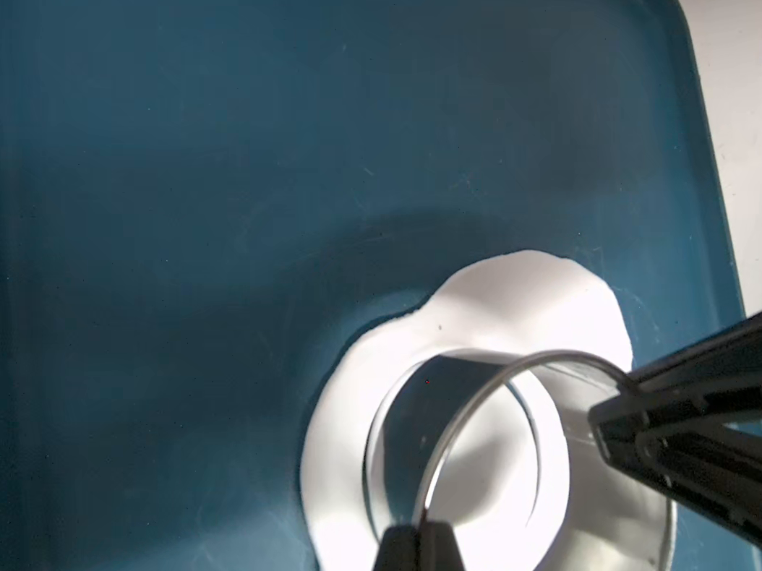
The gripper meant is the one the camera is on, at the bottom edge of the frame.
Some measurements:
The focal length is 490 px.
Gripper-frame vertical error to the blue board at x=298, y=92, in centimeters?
6.4 centimeters up
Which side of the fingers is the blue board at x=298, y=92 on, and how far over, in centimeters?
4.1 centimeters left
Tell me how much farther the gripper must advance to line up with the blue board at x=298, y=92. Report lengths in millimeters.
101 millimeters
